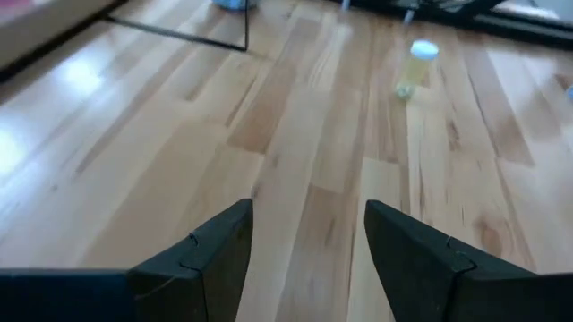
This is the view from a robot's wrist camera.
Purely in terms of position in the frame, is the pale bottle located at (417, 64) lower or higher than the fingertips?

higher

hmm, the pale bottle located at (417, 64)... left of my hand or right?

right

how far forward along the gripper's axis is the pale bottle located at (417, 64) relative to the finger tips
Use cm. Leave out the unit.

22.5

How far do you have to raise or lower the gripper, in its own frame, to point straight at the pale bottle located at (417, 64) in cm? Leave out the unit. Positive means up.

5.0

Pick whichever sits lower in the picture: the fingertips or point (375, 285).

point (375, 285)

